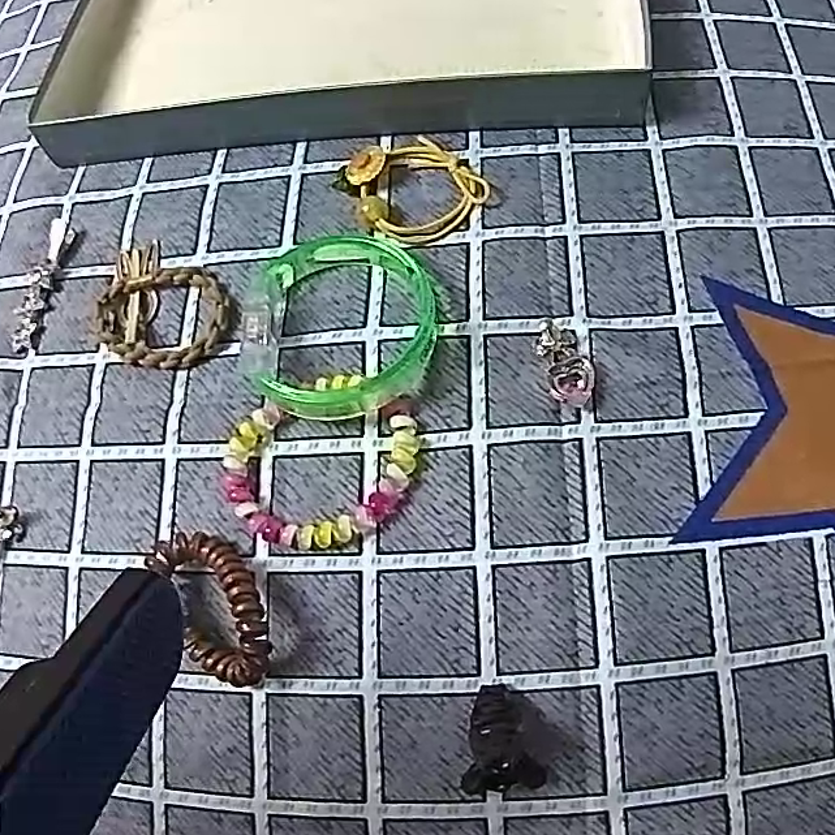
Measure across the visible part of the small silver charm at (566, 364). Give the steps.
True span ≈ 3.2 cm
Endpoints: (559, 326), (576, 409)
Apparent span = √((576 - 559)² + (409 - 326)²) = 85 px
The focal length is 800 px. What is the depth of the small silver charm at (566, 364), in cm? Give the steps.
Depth = focal length · true span / apparent span = 800 · 3.2 / 85 = 30.1 cm
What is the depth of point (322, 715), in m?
0.24
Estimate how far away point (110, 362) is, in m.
0.30
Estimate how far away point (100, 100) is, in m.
0.36
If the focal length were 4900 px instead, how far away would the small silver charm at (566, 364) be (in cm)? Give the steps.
Depth = focal length · true span / apparent span = 4900 · 3.2 / 85 = 184.5 cm
